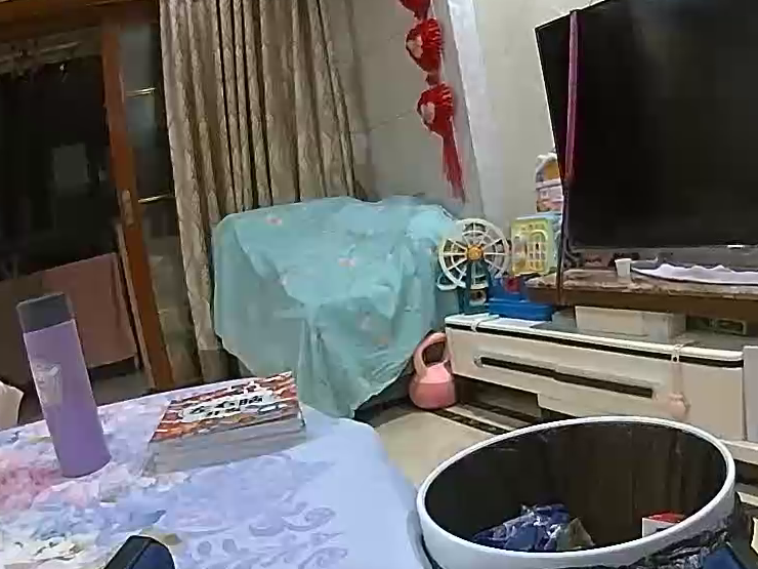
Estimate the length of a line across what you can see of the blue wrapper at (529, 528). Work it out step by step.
Physical size ≈ 5.6 cm
Edge pixels: (489, 528), (566, 528)
Size in the image = 566 - 489 = 77 px
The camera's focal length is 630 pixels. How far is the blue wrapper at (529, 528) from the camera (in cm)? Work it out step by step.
Depth = focal length × physical size / size in the image = 630 × 5.6 / 77 = 45.8 cm
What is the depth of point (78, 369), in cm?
60.0
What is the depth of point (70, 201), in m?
3.28
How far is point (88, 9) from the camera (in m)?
2.39
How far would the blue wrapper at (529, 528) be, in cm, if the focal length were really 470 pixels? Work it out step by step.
Depth = focal length × physical size / size in the image = 470 × 5.6 / 77 = 34.2 cm
